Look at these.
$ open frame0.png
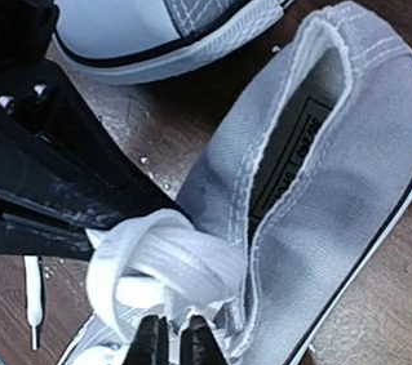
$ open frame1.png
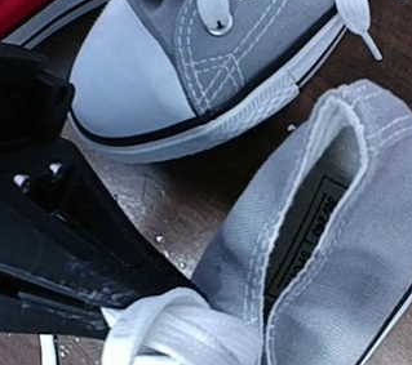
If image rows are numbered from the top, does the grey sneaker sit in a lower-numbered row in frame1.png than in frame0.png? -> No.
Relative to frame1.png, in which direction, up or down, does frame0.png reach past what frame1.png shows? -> Down.
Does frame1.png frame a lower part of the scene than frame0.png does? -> No.
